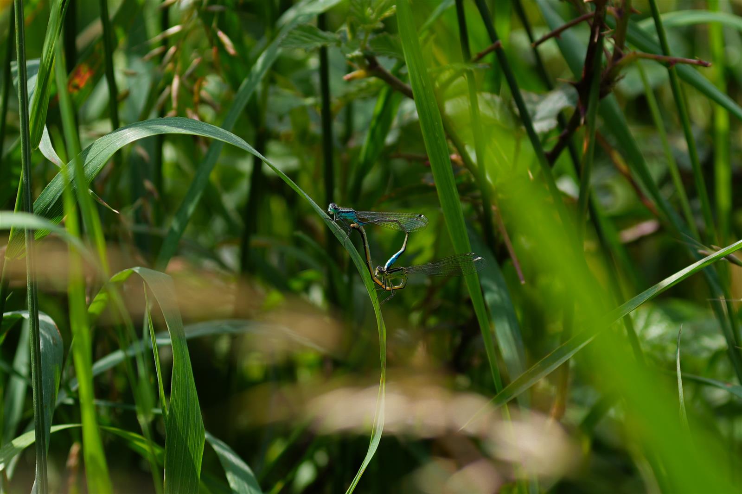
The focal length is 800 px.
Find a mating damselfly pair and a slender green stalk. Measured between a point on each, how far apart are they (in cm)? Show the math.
Mating damselfly pair: at (407, 226), depth ≈ 22.9 cm
Slender green stalk: at (328, 146), depth ≈ 22.2 cm
Difference across the image ≈ 3.1 cm
Depth difference = 22.9 − 22.2 = 0.7 cm
Total distance = √(difference across the image² + depth difference²) = √(3.1² + 0.7²) = 3.2 cm
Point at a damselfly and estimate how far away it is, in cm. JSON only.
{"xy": [427, 269], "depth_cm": 21.6}
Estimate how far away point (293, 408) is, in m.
0.244
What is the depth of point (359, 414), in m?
0.221
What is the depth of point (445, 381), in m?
0.238
